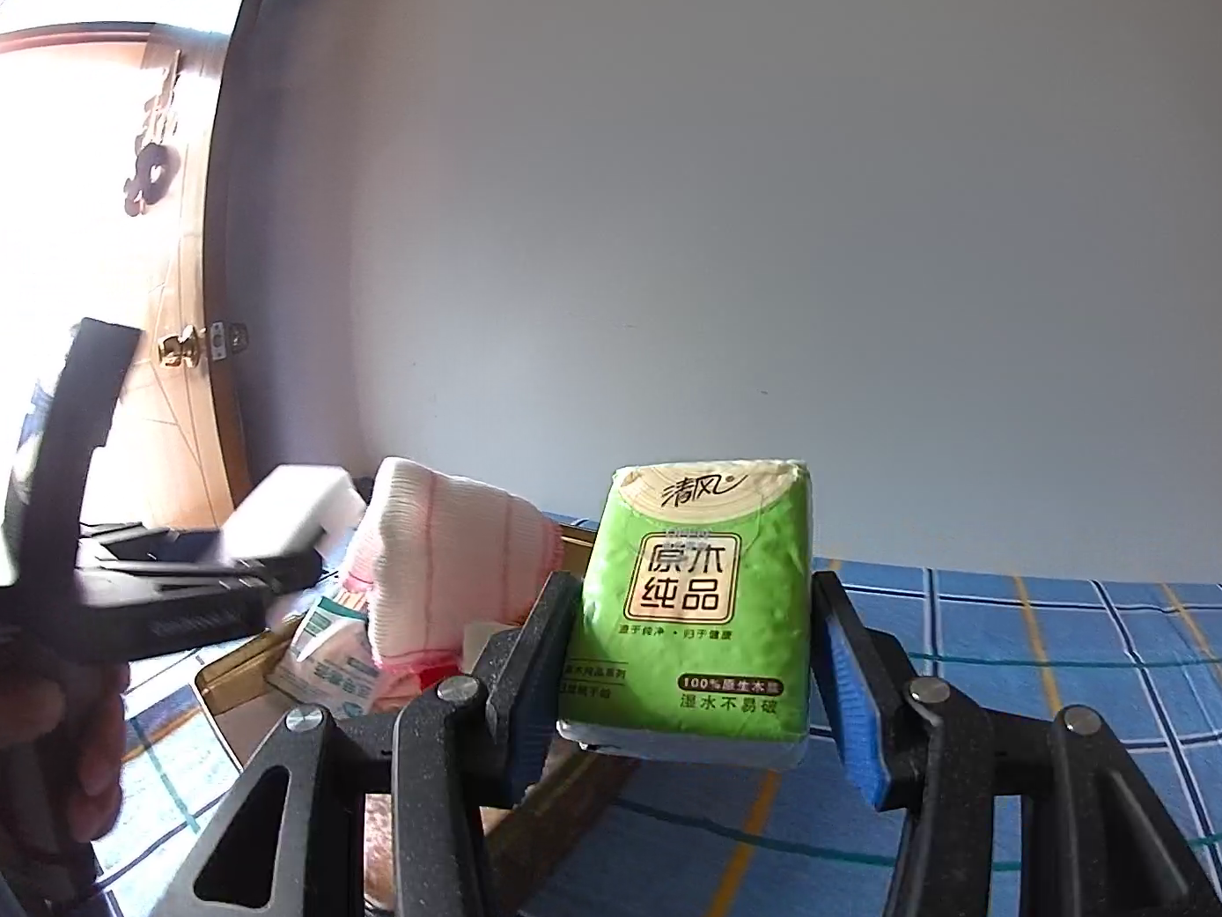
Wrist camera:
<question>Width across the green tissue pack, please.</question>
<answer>About 4.5 centimeters</answer>
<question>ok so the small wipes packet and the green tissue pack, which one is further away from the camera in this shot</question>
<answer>The small wipes packet</answer>
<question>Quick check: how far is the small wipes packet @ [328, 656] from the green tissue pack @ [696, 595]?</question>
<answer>About 24.4 centimeters</answer>
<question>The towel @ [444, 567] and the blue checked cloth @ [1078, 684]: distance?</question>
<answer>About 35.5 centimeters</answer>
